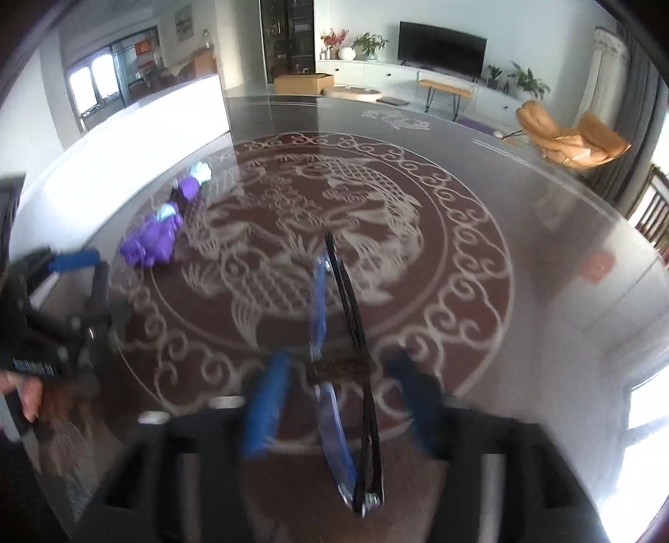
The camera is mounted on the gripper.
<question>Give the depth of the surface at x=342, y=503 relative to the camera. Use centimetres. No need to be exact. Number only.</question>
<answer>9</answer>
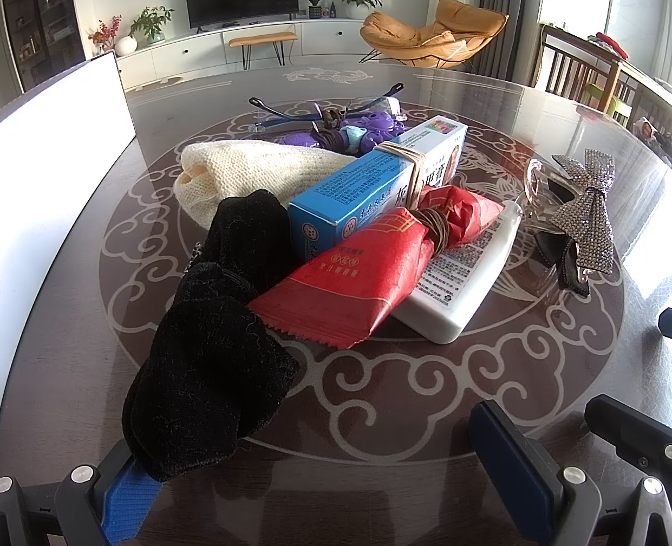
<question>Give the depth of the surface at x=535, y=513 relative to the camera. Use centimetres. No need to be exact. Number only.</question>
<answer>5</answer>
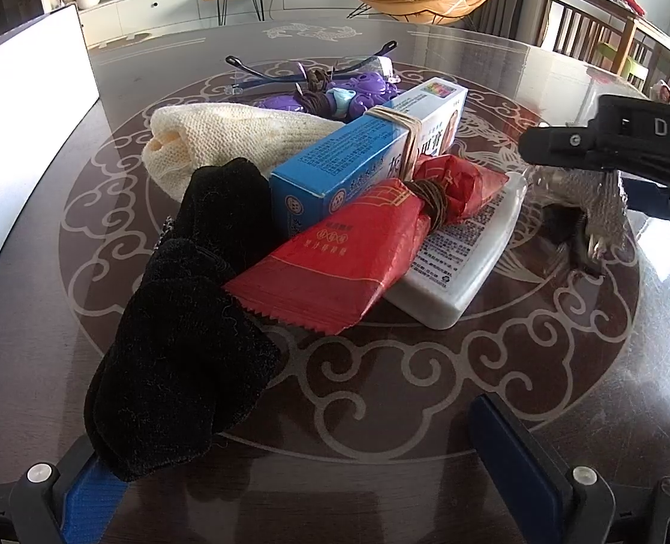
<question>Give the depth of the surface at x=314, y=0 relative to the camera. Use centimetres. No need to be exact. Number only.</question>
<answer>210</answer>
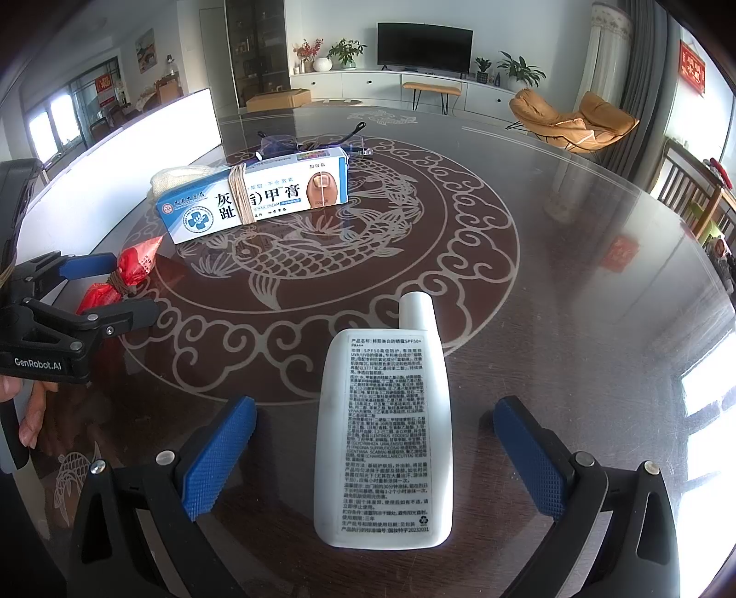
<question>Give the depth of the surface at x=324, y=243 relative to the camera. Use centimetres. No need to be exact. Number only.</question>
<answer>18</answer>
